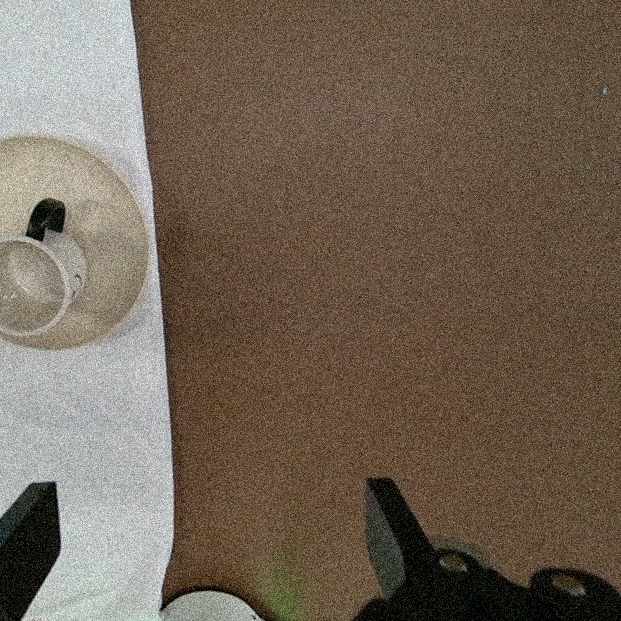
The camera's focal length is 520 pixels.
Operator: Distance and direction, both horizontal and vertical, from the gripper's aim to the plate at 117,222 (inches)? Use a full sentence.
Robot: To face the plate at 117,222 head-on, the hand should translate 4.9 inches to the left and 3.8 inches up.
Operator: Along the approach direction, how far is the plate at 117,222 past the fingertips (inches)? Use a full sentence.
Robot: Projected onto the approach axis, the distance from the fingertips to the plate at 117,222 comes to 16.0 inches.
